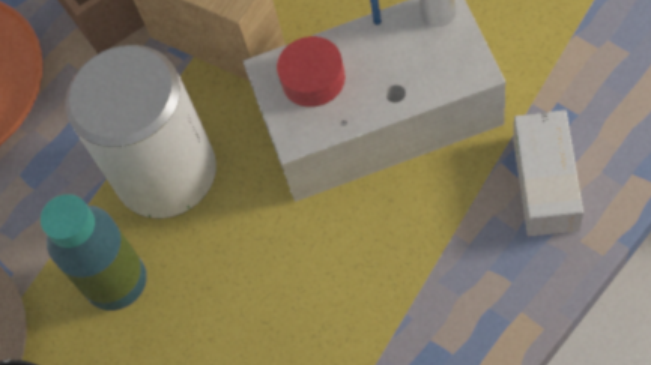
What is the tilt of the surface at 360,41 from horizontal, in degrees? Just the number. 0
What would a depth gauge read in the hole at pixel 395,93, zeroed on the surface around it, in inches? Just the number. 0.5
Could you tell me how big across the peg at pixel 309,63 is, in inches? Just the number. 1.7
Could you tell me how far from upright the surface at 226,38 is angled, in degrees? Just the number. 0
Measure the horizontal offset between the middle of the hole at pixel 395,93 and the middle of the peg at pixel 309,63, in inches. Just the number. 2.2
